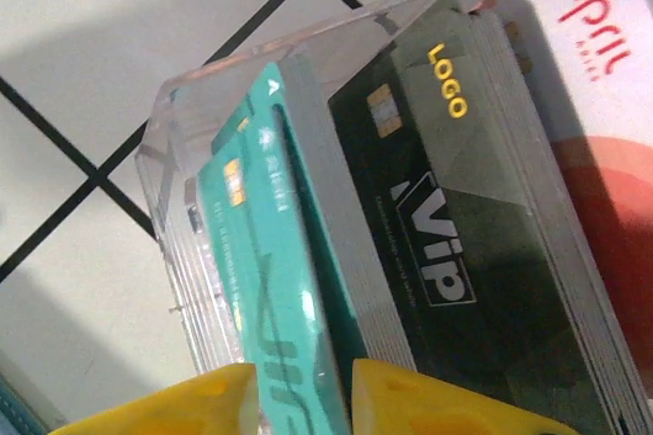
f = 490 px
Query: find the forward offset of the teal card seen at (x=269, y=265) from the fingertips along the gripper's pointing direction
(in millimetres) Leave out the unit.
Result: 26
